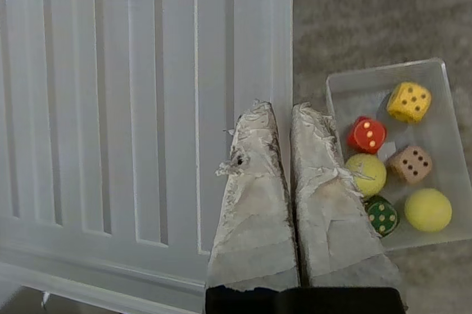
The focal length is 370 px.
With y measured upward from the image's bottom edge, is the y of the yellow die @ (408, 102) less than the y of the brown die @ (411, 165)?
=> No.
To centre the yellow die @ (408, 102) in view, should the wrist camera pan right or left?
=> Right.
